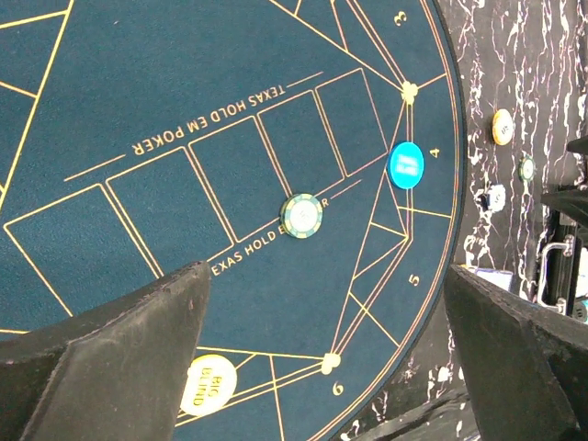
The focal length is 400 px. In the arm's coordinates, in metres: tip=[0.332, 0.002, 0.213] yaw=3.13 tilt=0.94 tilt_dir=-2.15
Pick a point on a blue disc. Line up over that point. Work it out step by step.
Blue disc: at (407, 160)
Spot straight below the gripper: (179, 223)
Offset right in the image ≈ 0.236 m
Offset up in the image ≈ 0.053 m
Image right, in the arm's axes = (cos(yaw), sin(yaw)) = (cos(3.13), sin(3.13)) = (-1.000, 0.012)
Image up, in the arm's axes = (-sin(yaw), cos(yaw)) = (-0.012, -1.000)
Move = offset right × image right + offset up × image up = 0.236 × (-1.000, 0.012) + 0.053 × (-0.012, -1.000) = (-0.237, -0.050) m
Goal = tip + move = (0.332, 0.002) + (-0.237, -0.050) = (0.095, -0.048) m
Distance to move = √((-0.237)² + (-0.050)²) = 0.242 m
Already lined up (within 0.02 m)? 0.242 ≥ 0.02, so no
